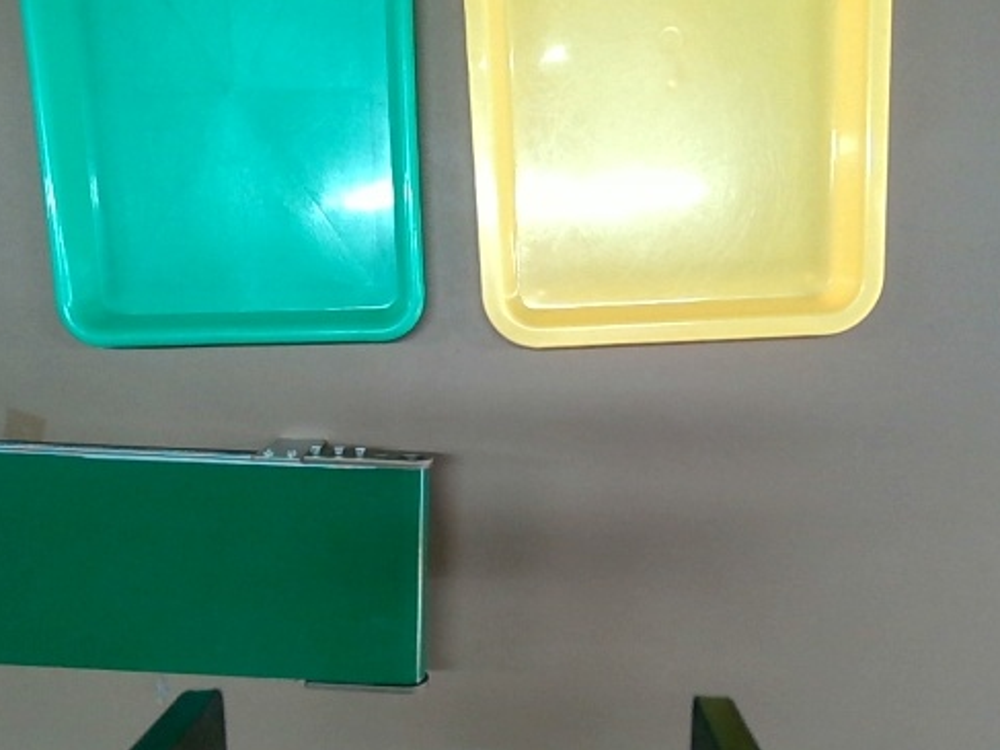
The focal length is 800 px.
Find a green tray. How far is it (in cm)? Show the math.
Pixel: (222, 72)
Edges: (40, 140), (415, 128)
Size in the image = sqrt((415 - 40)^2 + (140 - 128)^2) = 375 px
Actual size: about 25.0 cm
Distance = focal length * actual size / size in the image = 800 * 25.0 / 375 = 53.3 cm
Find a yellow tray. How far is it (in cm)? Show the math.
Pixel: (680, 85)
Edges: (475, 138), (886, 138)
Size in the image = 886 - 475 = 411 px
Actual size: about 26.3 cm
Distance = focal length * actual size / size in the image = 800 * 26.3 / 411 = 51.2 cm
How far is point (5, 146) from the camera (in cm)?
54.5
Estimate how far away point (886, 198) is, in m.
0.509
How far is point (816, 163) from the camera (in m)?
0.531
